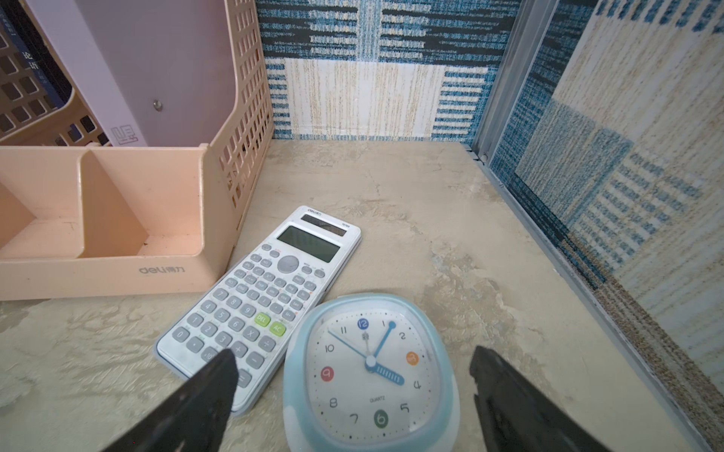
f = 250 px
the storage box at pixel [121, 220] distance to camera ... 22cm
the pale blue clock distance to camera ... 15cm
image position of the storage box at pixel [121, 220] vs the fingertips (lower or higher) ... Higher
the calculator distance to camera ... 19cm
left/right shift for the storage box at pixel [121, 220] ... 21cm to the left
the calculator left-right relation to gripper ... Left
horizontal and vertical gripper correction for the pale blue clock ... 1cm to the right, then 6cm down
